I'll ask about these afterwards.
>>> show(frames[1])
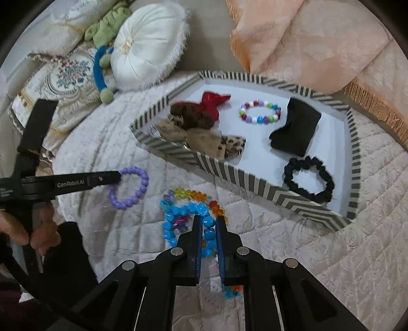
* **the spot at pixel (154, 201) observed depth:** 18.6 centimetres
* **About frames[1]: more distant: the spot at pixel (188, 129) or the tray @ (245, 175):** The spot at pixel (188, 129)
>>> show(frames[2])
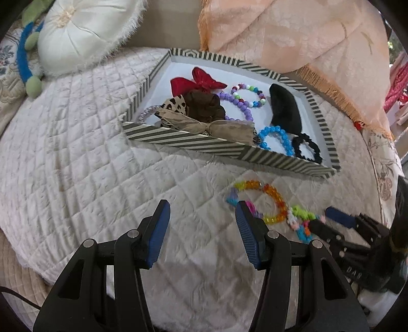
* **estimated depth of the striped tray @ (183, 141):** 17.7 centimetres
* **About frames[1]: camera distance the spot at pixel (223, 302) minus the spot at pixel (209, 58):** -29.8 centimetres
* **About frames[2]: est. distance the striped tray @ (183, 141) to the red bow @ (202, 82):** 12.1 centimetres
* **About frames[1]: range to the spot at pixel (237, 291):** 10.4 centimetres
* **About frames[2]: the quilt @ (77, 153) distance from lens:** 16.9 centimetres
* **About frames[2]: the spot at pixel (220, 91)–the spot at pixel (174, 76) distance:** 9.4 centimetres
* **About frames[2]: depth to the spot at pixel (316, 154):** 22.1 centimetres
